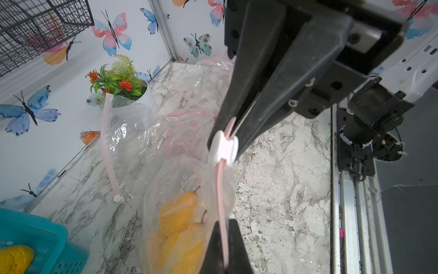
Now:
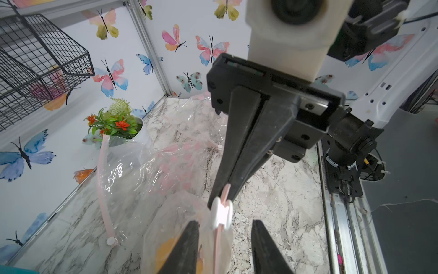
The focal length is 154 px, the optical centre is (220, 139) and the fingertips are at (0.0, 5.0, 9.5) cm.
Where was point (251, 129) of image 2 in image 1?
[280, 59]
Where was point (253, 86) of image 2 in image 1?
[289, 2]
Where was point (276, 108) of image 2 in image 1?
[319, 32]
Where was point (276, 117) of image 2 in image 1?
[316, 45]
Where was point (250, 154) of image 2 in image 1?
[275, 92]
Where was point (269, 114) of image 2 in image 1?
[308, 40]
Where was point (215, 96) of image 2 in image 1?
[231, 25]
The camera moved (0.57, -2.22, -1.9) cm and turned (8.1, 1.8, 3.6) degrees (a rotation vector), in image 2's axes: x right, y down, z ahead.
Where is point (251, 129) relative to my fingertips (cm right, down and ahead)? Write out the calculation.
Same point in image 1: (280, 59)
Lens distortion: small
Without the rotation = (280, 59) rotated by (-8.1, -1.8, -3.6) degrees = (267, 82)
Shift in y = 82 − 129 = -47 px
Pixels from centre = 82 − 139 = -57 px
Depth = (focal length × move down − pixels from centre × move ahead) / shift = (154 × (-2.22) − (-57) × (-1.9)) / (-47) = (-341.88 − 108.3) / (-47) = -450.18 / (-47) = 9.6 cm
Right of the camera = (x − centre x) × depth / focal length = (251 − 220) × 9.6 / 154 = 1.9 cm
Down from the camera = (y − centre y) × depth / focal length = (129 − 139) × 9.6 / 154 = -0.6 cm
From the fingertips = (right, down, depth) − fingertips = (1.9, -0.6, 9.6) − (0.0, 5.0, 9.5) = (1.9, -5.6, 0.1) cm
Is that point where the fingertips would close? no
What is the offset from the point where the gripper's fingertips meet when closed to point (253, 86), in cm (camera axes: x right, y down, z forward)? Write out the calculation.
Same point in image 1: (289, 2)
Lens distortion: small
Without the rotation = (289, 2) rotated by (-8.1, -1.8, -3.6) degrees = (269, 35)
Shift in y = 35 − 86 = -51 px
Pixels from centre = 35 − 139 = -104 px
Depth = (focal length × move down − pixels from centre × move ahead) / shift = (154 × (-2.22) − (-104) × (-1.9)) / (-51) = (-341.88 − 197.6) / (-51) = -539.48 / (-51) = 10.6 cm
Right of the camera ≈ 2.3 cm
Down from the camera ≈ -3.4 cm
From the fingertips = (right, down, depth) − fingertips = (2.3, -3.4, 10.6) − (0.0, 5.0, 9.5) = (2.3, -8.4, 1.1) cm
Is that point where the fingertips would close? no
